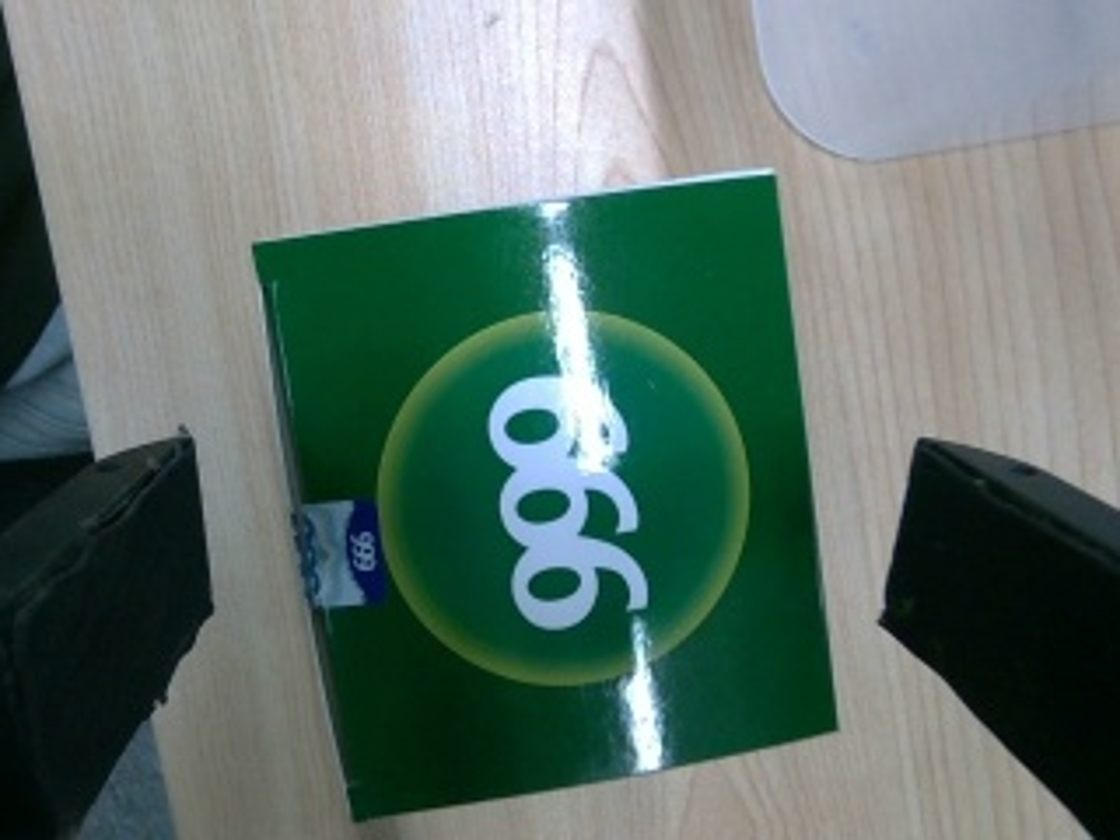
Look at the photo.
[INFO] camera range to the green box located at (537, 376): 108 mm
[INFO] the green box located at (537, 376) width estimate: 74 mm
